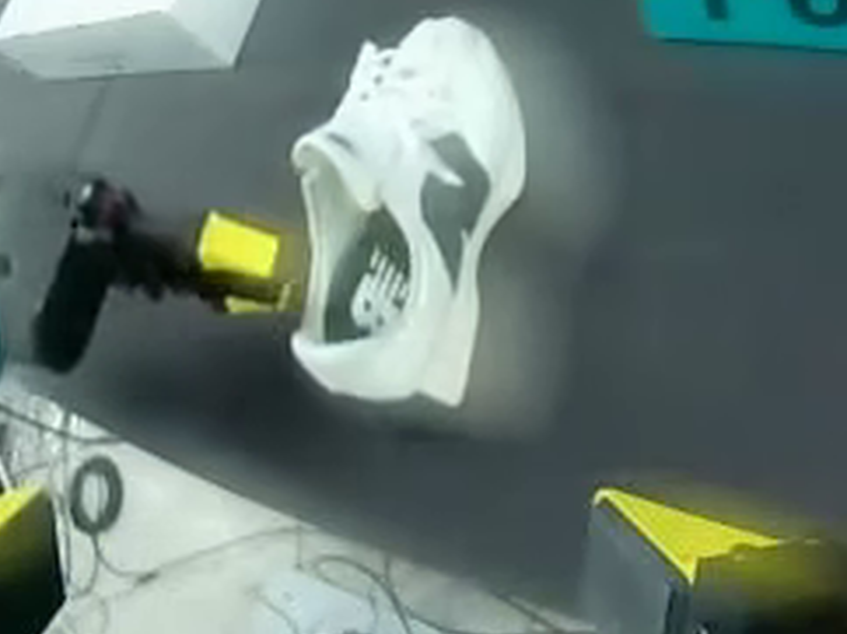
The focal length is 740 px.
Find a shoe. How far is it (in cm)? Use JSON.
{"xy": [414, 166], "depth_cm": 46.6}
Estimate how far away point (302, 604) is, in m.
1.201
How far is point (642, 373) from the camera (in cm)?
42.0
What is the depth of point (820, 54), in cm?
41.5
